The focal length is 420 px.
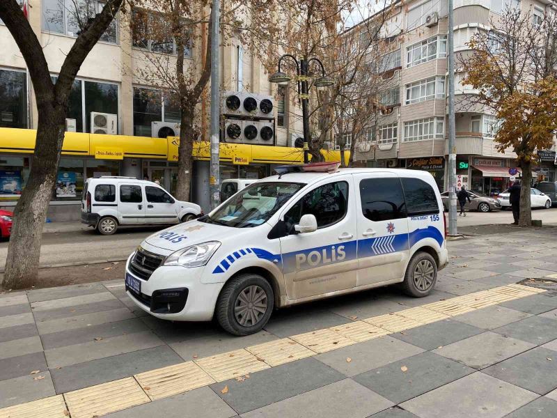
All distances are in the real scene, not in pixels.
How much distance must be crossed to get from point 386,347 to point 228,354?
1.66 meters

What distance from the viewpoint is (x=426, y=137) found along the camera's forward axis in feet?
111

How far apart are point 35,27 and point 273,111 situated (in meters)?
11.7

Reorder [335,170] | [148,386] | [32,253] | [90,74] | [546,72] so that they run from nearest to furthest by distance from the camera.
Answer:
[148,386], [335,170], [32,253], [546,72], [90,74]

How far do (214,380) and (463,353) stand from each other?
249 cm

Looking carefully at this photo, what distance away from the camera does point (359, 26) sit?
1616 cm

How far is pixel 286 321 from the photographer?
17.2ft

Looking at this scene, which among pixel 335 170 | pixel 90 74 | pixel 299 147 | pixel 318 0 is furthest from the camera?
pixel 299 147

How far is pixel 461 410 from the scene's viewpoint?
3.22 meters

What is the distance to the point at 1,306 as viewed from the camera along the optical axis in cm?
591

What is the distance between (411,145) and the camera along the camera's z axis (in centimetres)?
3494

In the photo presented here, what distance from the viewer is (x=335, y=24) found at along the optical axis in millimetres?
14406

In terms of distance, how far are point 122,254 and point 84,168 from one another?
32.8 ft

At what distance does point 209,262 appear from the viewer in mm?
4438

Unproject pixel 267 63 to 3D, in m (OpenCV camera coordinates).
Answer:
(-0.40, -5.41, 15.64)

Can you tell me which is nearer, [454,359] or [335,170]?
[454,359]

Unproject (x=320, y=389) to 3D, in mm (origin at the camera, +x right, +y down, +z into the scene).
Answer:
(354, 1511, 3541)

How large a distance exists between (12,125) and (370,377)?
62.5 feet

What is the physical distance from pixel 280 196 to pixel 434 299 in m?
2.88

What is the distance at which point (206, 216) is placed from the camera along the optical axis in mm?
5883

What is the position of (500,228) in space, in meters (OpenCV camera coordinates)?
(8.45, 0.75, 16.02)

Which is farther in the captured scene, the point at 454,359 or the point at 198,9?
the point at 198,9
